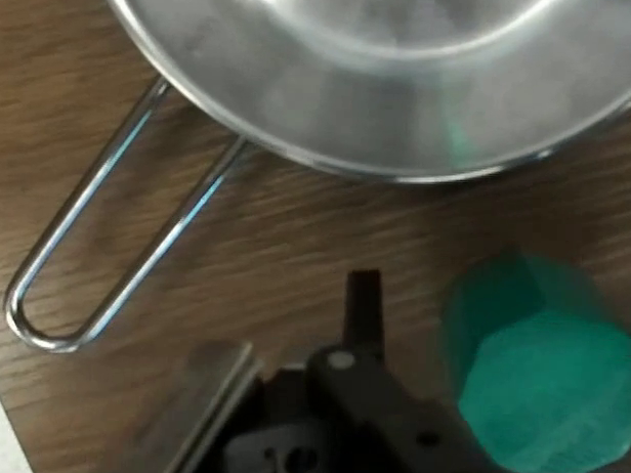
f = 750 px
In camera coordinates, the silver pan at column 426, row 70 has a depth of 0.168 metres.
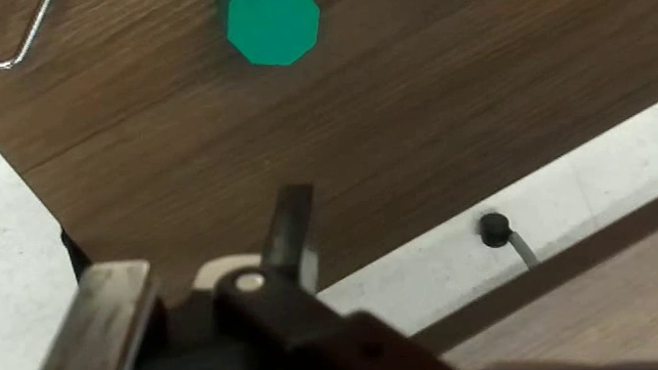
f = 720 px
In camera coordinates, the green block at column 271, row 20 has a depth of 0.284 metres.
